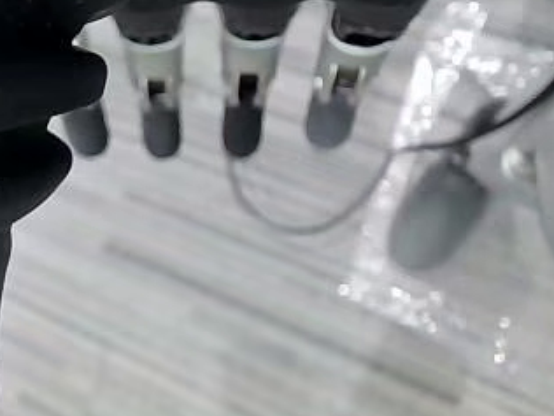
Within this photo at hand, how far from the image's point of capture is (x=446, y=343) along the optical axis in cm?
59.4

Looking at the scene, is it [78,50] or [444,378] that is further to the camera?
[444,378]

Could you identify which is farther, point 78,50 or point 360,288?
point 360,288

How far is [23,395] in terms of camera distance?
2.159 feet

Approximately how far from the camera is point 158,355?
63.5 cm

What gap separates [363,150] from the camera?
601 millimetres

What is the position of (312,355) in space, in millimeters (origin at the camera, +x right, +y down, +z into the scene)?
(38, 165, 610)

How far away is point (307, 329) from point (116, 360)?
9.51 inches

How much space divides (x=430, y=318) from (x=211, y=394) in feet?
0.848

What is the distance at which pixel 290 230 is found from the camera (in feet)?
2.006

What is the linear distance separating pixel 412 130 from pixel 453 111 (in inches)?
1.63

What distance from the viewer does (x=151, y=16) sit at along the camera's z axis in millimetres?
119

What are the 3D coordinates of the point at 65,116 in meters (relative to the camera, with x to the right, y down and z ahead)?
(-0.065, -0.028, 0.155)

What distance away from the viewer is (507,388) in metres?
0.588

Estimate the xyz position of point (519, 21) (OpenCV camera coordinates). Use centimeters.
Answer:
(23.2, -18.1, 57.6)

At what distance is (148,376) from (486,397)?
0.369 metres

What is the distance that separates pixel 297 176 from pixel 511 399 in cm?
31.0

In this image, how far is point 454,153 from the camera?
0.590 meters

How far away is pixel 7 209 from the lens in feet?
0.200
